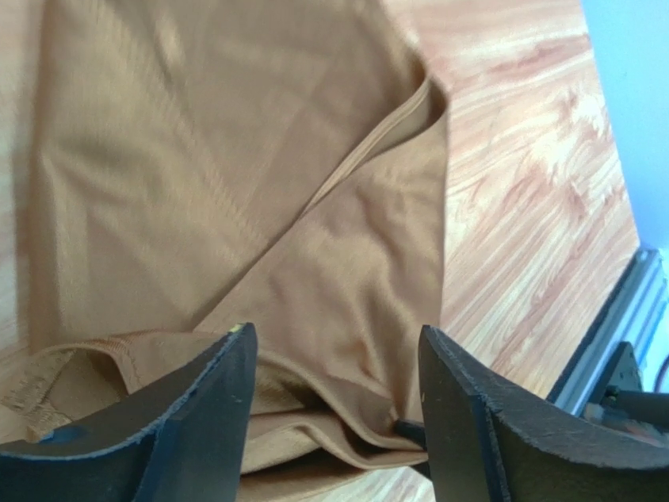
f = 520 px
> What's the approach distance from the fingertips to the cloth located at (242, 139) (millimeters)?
116 mm
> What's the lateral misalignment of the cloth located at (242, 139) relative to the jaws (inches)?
left 1.8 in
